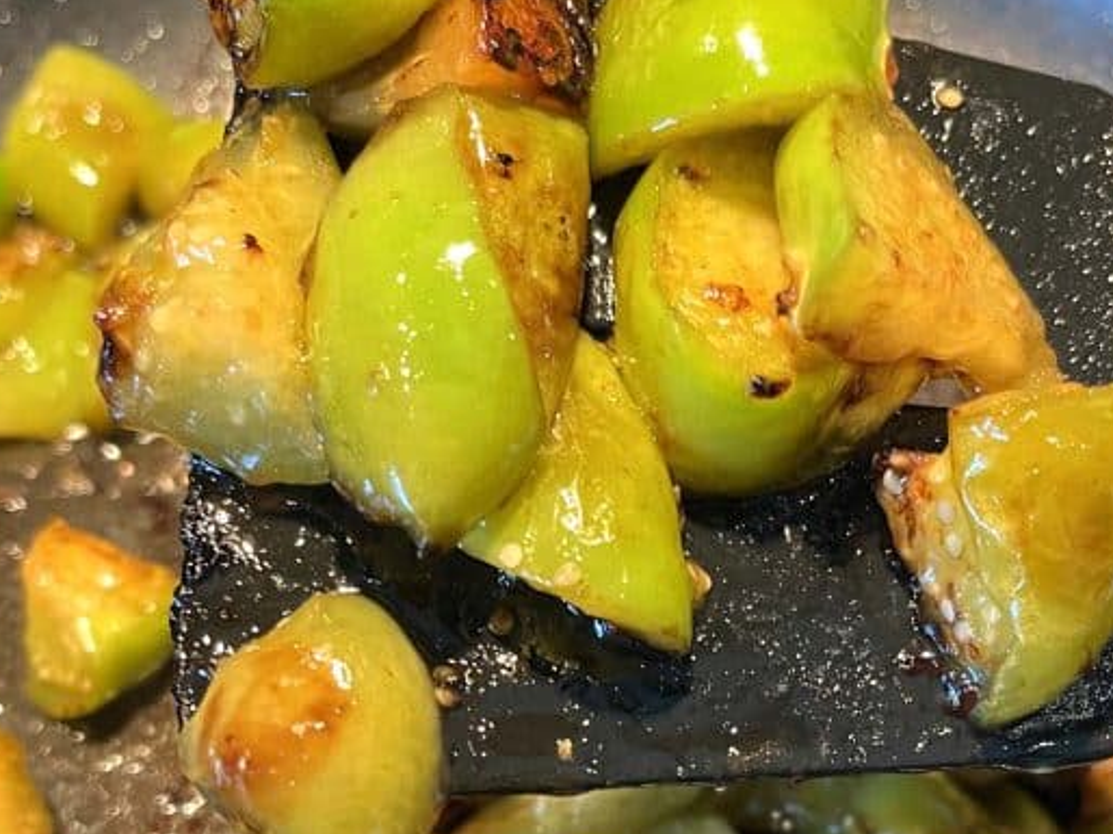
Is the spot at <44, 622> more remote from the camera than the green tomatillo wedge at <449, 308>?
Yes.
Is the spot at <938, 100> more remote from the camera than the spot at <936, 323>?
Yes.
Please compute the straight-line distance between the spot at <938, 100> and the green tomatillo wedge at <449, 308>. Measure in millimeters. Number only.
92
How long would a straight line from the spot at <813, 551> to the spot at <44, 622> be, in millimeters? Number only.
124
What depth would a depth sensor at the camera report for the spot at <813, 551>, in millimeters? Number only.
280
